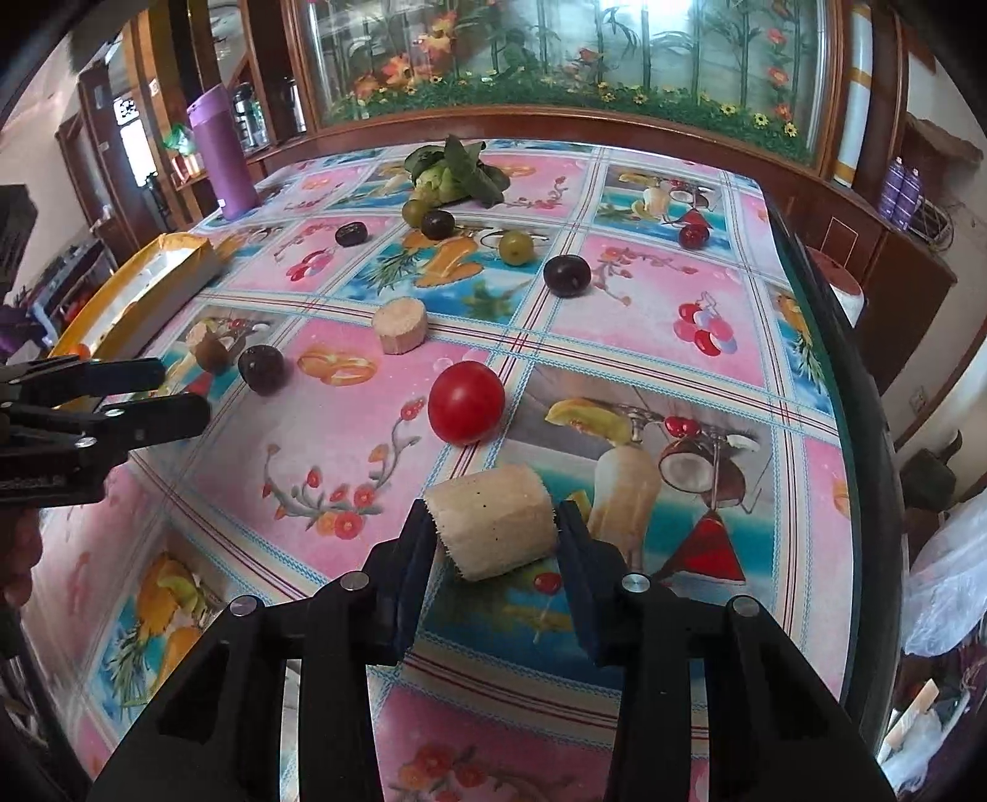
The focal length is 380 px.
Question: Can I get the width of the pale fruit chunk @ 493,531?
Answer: 3.3 cm or so.

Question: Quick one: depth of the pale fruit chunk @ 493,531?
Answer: I'd say 10.2 cm.

